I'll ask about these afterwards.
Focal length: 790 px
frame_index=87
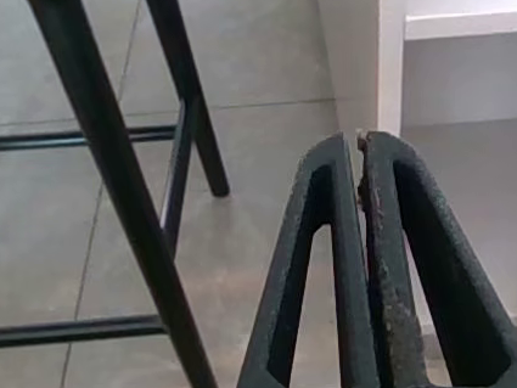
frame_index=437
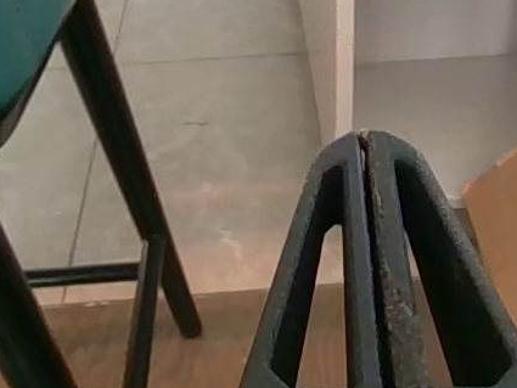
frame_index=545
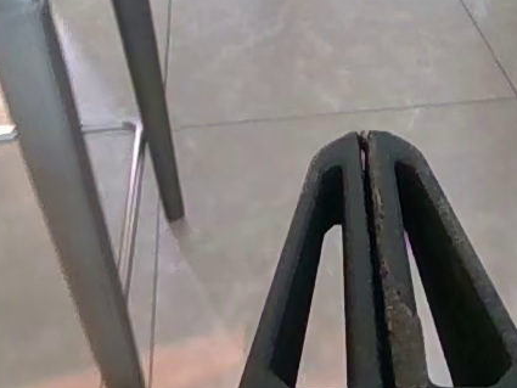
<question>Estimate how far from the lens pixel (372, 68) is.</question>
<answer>140.9 centimetres</answer>
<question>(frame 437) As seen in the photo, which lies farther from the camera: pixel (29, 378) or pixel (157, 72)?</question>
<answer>pixel (157, 72)</answer>
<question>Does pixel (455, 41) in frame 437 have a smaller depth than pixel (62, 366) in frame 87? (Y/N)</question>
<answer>N</answer>
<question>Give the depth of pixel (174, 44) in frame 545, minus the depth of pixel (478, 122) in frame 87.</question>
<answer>52.3 centimetres</answer>
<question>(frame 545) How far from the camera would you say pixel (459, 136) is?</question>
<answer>123.5 centimetres</answer>
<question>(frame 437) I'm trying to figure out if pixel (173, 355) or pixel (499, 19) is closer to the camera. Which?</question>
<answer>pixel (173, 355)</answer>
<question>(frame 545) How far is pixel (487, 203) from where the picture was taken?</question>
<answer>110.9 centimetres</answer>
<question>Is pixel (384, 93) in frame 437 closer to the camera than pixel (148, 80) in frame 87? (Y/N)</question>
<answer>Y</answer>
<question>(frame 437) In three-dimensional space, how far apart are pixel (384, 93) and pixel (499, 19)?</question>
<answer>21.1 centimetres</answer>
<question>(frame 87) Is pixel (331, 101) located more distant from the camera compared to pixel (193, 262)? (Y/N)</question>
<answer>Y</answer>
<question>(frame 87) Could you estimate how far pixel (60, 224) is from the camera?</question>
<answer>111.0 centimetres</answer>
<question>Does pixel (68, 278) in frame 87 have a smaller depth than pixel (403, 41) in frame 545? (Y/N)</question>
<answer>Y</answer>
